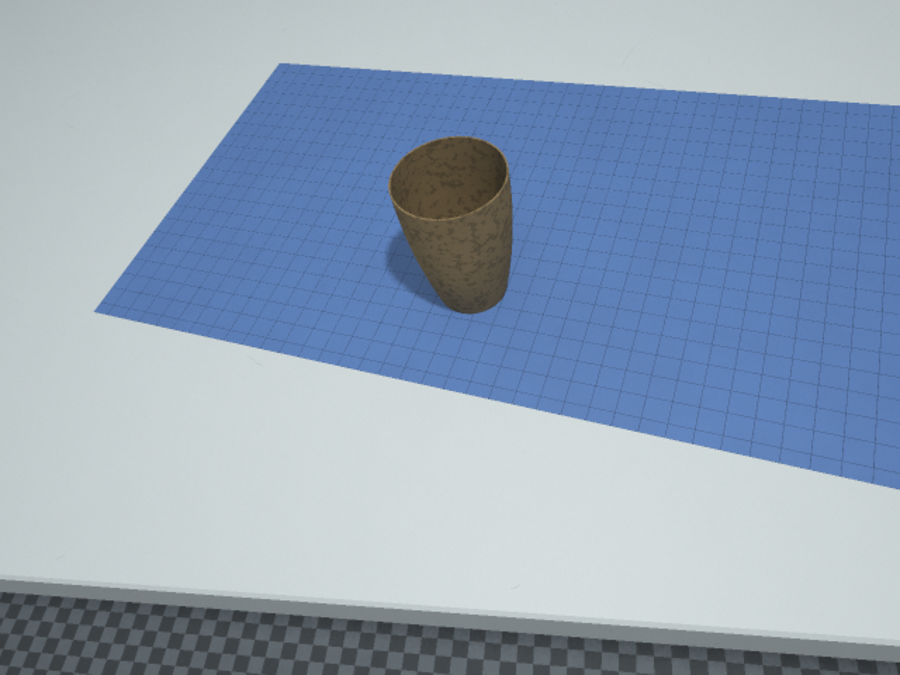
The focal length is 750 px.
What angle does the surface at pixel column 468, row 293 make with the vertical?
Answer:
10°
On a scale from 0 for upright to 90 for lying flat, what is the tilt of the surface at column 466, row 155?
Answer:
2°
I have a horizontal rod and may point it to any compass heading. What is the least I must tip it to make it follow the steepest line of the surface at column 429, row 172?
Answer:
87°
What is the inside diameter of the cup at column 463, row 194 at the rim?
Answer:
6.1 centimetres
